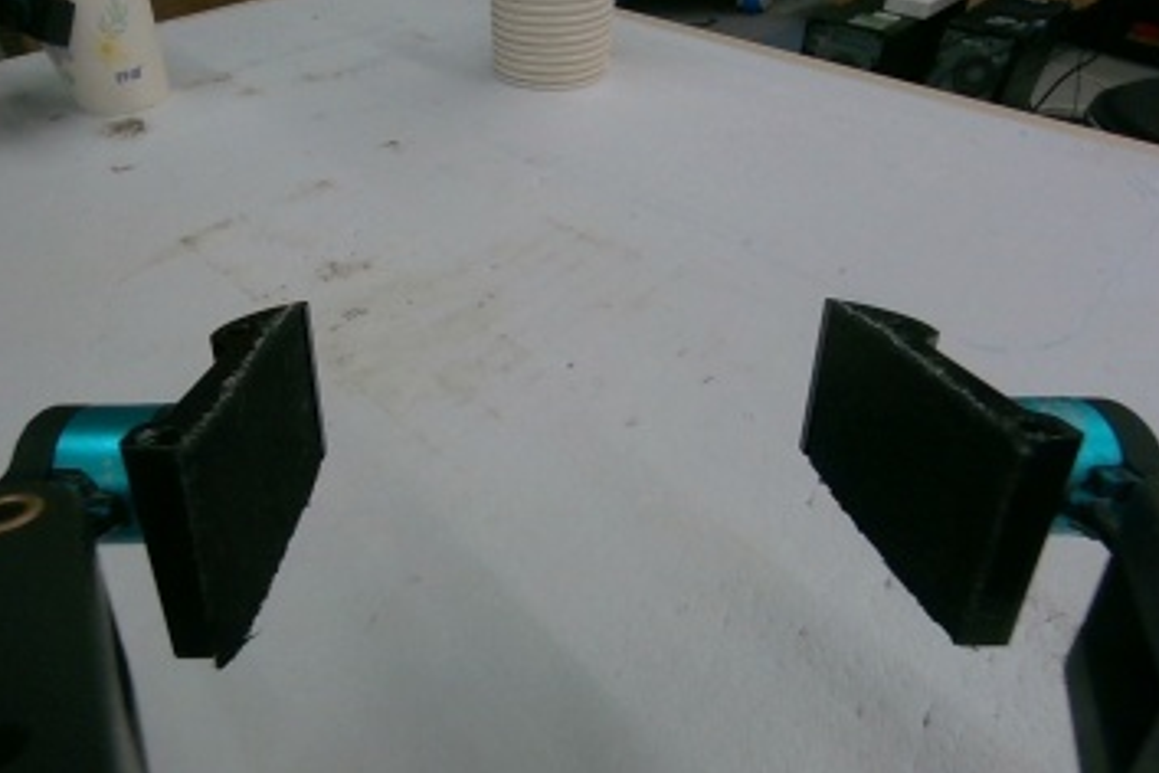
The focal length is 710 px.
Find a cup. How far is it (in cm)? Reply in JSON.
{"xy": [109, 67], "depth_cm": 39.0}
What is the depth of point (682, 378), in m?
0.229
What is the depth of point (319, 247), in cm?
29.5
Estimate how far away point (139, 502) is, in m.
0.073
